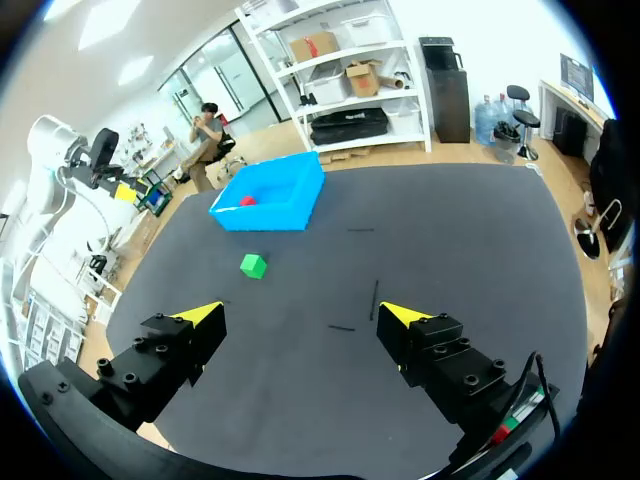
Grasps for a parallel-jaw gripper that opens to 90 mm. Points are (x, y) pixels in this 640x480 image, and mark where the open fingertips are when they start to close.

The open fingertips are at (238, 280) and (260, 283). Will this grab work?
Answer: No

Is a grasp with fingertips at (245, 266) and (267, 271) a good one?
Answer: Yes

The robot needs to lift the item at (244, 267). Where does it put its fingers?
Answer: [[254, 285], [257, 253]]

